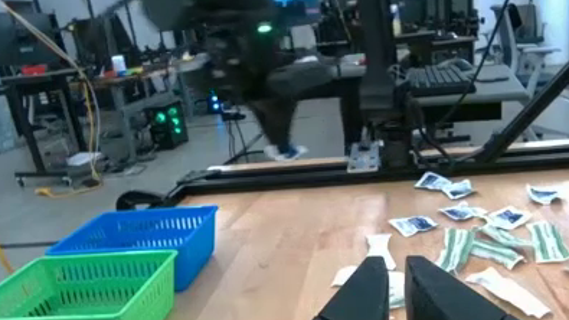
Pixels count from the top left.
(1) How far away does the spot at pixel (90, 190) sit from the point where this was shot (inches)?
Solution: 133.3 in.
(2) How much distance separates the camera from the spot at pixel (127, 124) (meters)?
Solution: 3.789 m.
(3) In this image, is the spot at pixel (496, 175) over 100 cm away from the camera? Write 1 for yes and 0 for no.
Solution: 0
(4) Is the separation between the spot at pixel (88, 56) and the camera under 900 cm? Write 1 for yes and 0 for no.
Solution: 1
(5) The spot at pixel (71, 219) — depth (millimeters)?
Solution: 2881 mm.
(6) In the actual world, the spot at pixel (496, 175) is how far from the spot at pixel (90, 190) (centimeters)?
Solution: 315.8 cm.
